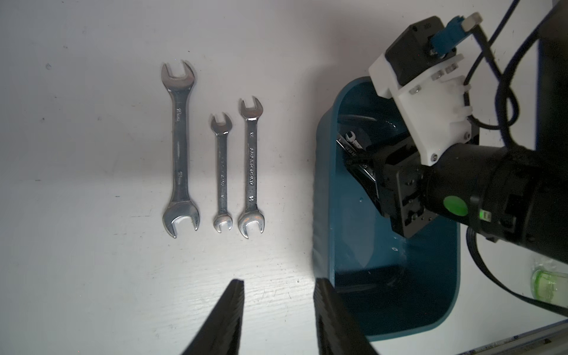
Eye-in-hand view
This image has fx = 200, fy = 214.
Input: depth from camera for the spot at pixel <192, 162>
Options: 13 cm | 22 cm
Output: 22 cm
Input: Of the spot at pixel <438, 279> and the spot at pixel <109, 64>, which one is farther from the camera?
Options: the spot at pixel <109, 64> | the spot at pixel <438, 279>
Output: the spot at pixel <438, 279>
Input: If I drew a straight line from the spot at pixel <251, 208> to the spot at pixel <192, 162>, how long would it be?
Options: 15 cm | 8 cm | 29 cm | 56 cm
Output: 8 cm
Input: How far does the camera sit from the spot at pixel <203, 90>?
Options: 7 cm | 13 cm | 4 cm | 22 cm
Output: 22 cm
Input: How far from the camera would you say the spot at pixel <251, 208> is?
Options: 22 cm | 14 cm
Output: 22 cm
